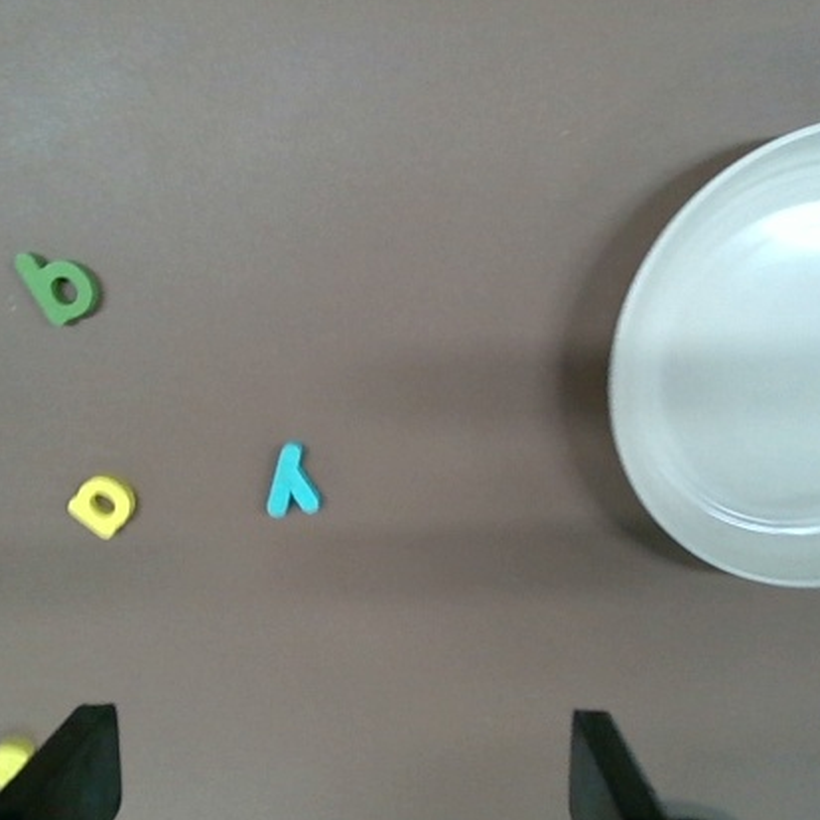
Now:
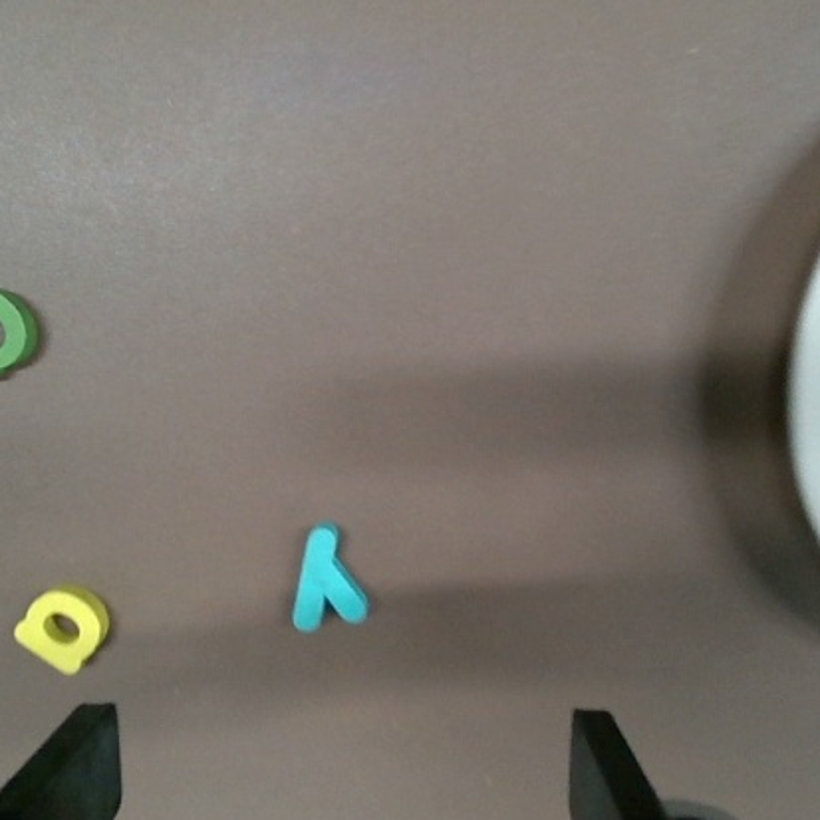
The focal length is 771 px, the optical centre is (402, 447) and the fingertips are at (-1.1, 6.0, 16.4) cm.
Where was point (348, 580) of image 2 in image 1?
[307, 482]
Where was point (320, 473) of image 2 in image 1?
[293, 407]
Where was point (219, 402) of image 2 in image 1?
[224, 351]
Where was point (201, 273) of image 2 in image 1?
[217, 260]
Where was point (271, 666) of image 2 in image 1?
[248, 541]
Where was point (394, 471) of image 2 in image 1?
[344, 409]
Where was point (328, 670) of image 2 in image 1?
[289, 548]
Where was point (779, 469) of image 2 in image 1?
[610, 436]
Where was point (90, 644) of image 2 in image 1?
[122, 517]
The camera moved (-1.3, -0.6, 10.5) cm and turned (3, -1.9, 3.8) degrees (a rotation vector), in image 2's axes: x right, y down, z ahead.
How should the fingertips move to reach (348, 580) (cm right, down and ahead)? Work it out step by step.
In image 1: (307, 482)
Lens distortion: small
With the camera's turn undone = (307, 482) rotated by (-3, 1.9, -3.8) degrees = (336, 528)
Parallax in y = 528 - 580 = -52 px
Pixels from centre = 528 - 447 = 81 px
Depth = (focal length × move down - pixels from centre × move ahead) / parallax = (771 × (-0.6) - 81 × 10.5) / (-52) = (-462.6 - 850.5) / (-52) = -1313.1 / (-52) = 25.3 cm
Right of the camera = (x - centre x) × depth / focal length = (348 - 402) × 25.3 / 771 = -1.8 cm
Down from the camera = (y - centre y) × depth / focal length = (580 - 447) × 25.3 / 771 = 4.4 cm
Offset = (right, down, depth) - fingertips = (-1.8, 4.4, 25.3) - (-1.1, 6.0, 16.4) = (-0.7, -1.6, 8.9) cm
Is that point where the fingertips would close? no
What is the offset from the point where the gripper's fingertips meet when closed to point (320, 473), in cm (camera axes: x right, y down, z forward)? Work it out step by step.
In image 1: (293, 407)
Lens distortion: small, but the point shifts too little to triangulate reliably
Depth by eye ≈ 24.2 cm
Right of the camera = (x - centre x) × depth / focal length = (320 - 402) × 24.2 / 771 = -2.6 cm
Down from the camera = (y - centre y) × depth / focal length = (473 - 447) × 24.2 / 771 = 0.8 cm
Offset = (right, down, depth) - fingertips = (-2.6, 0.8, 24.2) - (-1.1, 6.0, 16.4) = (-1.5, -5.2, 7.8) cm
Is that point where the fingertips would close? no
